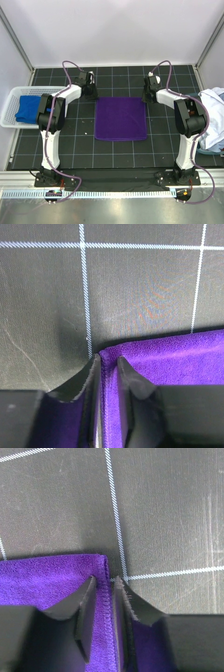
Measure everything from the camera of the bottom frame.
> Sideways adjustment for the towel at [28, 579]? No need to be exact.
Left by 7 centimeters
